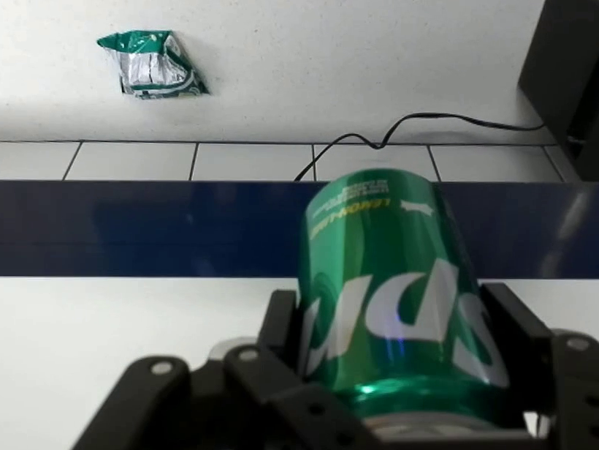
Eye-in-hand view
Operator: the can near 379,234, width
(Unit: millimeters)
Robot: 49 mm
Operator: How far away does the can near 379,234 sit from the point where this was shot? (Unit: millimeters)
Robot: 153 mm
